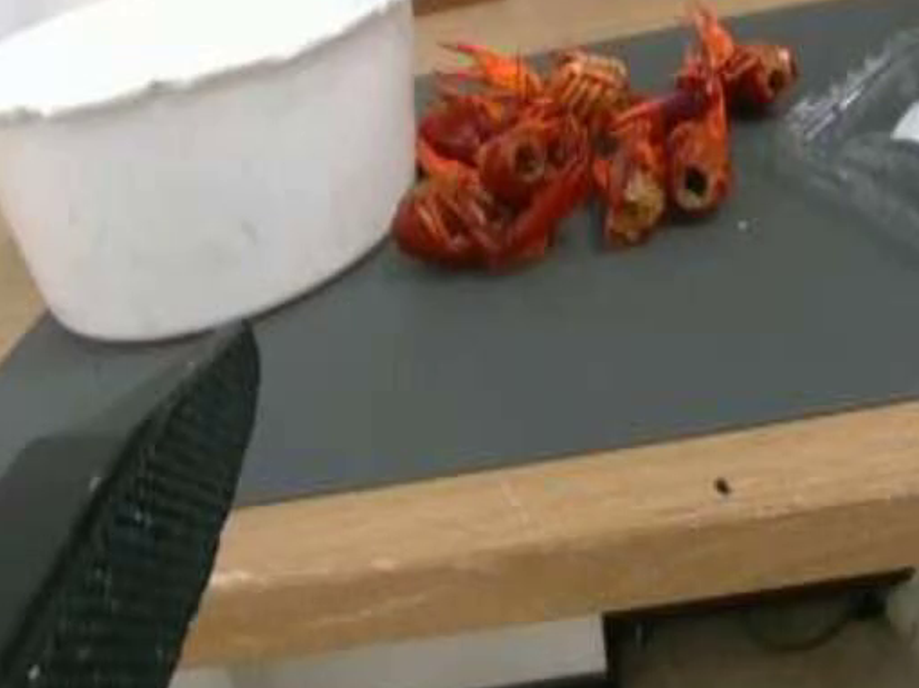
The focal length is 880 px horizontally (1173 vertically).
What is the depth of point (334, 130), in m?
0.37
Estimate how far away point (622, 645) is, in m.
1.23
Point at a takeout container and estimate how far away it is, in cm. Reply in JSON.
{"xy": [193, 139], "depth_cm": 33.9}
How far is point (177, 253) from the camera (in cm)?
35.9
